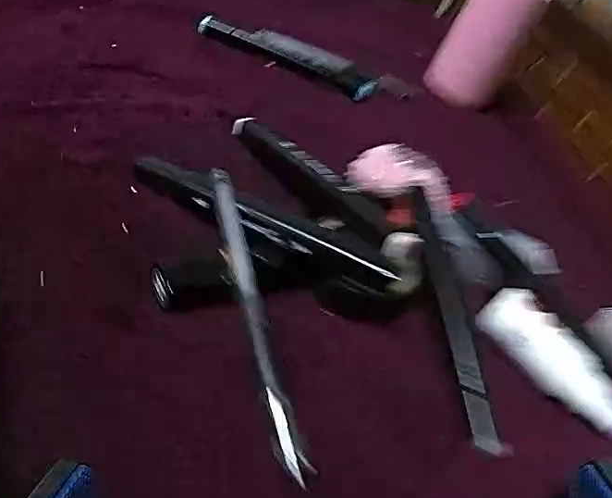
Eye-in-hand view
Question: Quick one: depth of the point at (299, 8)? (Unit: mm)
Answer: 538 mm

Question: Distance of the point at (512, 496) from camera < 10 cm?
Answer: no

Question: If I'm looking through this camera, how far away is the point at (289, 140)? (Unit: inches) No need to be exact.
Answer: 14 in

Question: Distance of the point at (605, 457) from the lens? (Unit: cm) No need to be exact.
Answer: 25 cm

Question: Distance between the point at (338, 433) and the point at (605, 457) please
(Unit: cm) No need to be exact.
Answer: 15 cm

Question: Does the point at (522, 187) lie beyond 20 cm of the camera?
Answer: yes

